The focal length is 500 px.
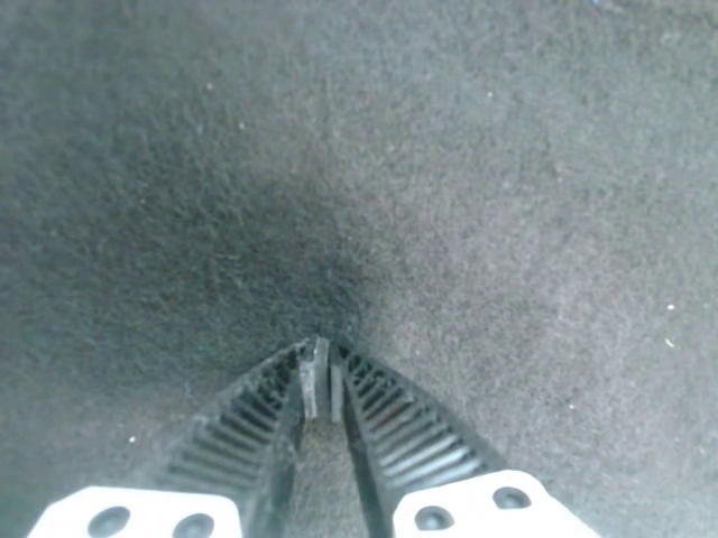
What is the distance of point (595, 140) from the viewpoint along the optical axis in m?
0.105

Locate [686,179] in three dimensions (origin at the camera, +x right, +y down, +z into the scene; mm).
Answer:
(67, -19, 107)

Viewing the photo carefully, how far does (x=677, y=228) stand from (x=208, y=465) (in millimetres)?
108

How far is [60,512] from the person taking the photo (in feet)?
0.269

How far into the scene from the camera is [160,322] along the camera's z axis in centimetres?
13.3

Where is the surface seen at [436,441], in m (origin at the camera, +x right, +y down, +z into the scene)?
(0.013, 0.035, 0.103)

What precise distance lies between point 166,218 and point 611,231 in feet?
0.343

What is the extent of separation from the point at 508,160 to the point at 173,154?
0.260ft

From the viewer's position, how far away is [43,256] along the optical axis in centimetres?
12.8

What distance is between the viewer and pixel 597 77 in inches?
4.01

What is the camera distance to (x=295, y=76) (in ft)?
0.380

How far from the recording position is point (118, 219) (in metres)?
0.127

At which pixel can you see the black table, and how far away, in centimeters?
(517,169), 10.7 centimeters

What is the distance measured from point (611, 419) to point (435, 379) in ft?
0.144

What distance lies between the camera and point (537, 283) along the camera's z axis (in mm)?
115
